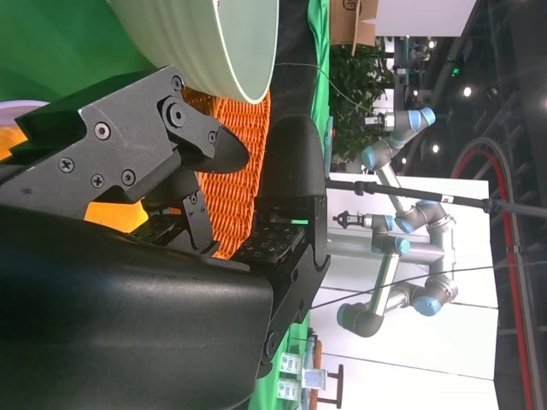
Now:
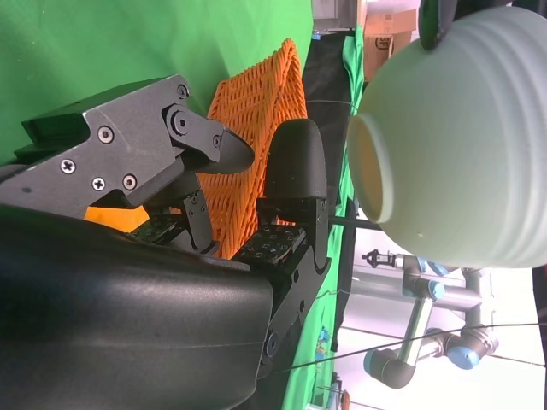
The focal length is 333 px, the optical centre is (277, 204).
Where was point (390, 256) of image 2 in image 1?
[359, 217]
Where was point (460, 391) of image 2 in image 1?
[424, 336]
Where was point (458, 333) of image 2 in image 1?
[422, 284]
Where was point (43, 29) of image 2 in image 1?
out of view
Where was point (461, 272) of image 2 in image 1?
[425, 229]
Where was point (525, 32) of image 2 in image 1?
out of view
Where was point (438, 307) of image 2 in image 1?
[404, 262]
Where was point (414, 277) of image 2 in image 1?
[382, 235]
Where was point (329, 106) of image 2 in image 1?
[295, 69]
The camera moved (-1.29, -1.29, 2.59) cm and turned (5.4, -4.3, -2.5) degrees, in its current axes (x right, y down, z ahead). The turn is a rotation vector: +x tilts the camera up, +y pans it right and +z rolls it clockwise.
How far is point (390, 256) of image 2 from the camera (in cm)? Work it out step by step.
Match in image 1: (359, 217)
Lens distortion: small
With the camera's turn undone = (359, 217) rotated by (-5.4, 4.3, 2.5) degrees = (386, 254)
Disparity in x = 386 - 390 = -4 px, too small to triangulate
Depth by eye ≈ 151.5 cm
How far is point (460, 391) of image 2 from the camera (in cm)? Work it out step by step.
Match in image 1: (424, 336)
Lens distortion: small
With the camera's turn undone = (424, 336) rotated by (-5.4, 4.3, 2.5) degrees = (455, 387)
Disparity in x = 455 - 460 = -5 px, too small to triangulate
Depth by eye ≈ 172.5 cm
